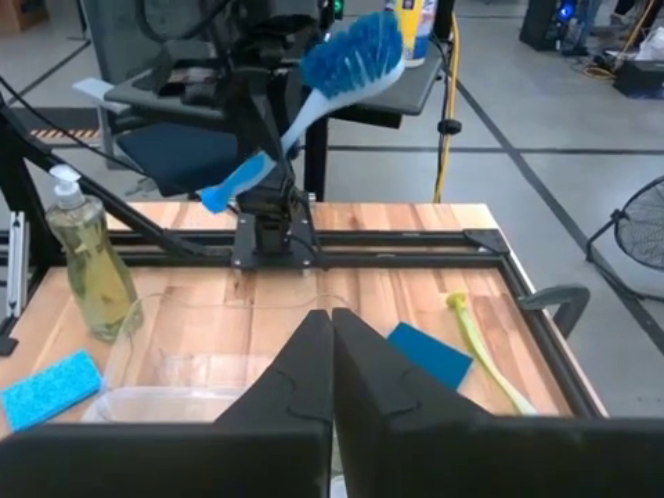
spatial distance the surface at x=407, y=68 to the surface at x=494, y=246:
20 in
the surface at x=494, y=246 depth from viewpoint:
30 in
far object the surface at x=407, y=68 vs the surface at x=224, y=274:
the surface at x=407, y=68
the surface at x=617, y=259 observed depth:
85 in
viewer distance to the surface at x=166, y=169:
59 in
